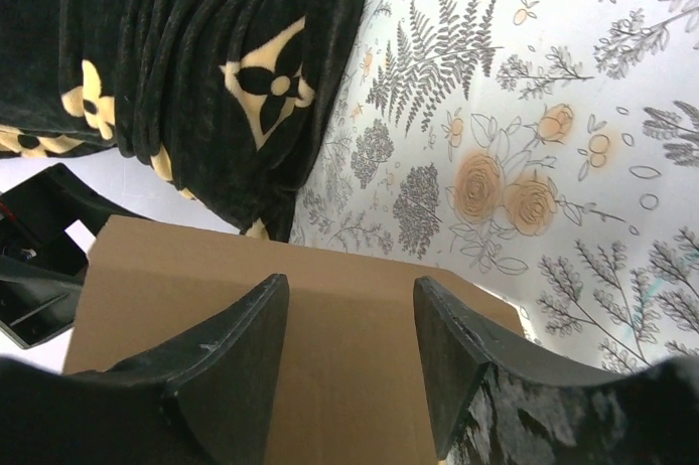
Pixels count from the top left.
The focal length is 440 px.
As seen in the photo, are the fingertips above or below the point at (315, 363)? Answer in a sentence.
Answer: In the photo, the fingertips are above the point at (315, 363).
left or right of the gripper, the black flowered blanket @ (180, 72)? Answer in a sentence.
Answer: Measured against the claw, the black flowered blanket @ (180, 72) lies left.
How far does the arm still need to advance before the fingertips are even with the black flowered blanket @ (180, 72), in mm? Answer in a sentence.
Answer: Moving straight along its axis, the tool tip reaches the level of the black flowered blanket @ (180, 72) after 340 mm.
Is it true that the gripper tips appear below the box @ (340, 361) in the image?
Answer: No.
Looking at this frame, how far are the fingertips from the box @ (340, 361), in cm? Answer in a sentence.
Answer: The gap from the gripper tips to the box @ (340, 361) is around 3.5 cm.
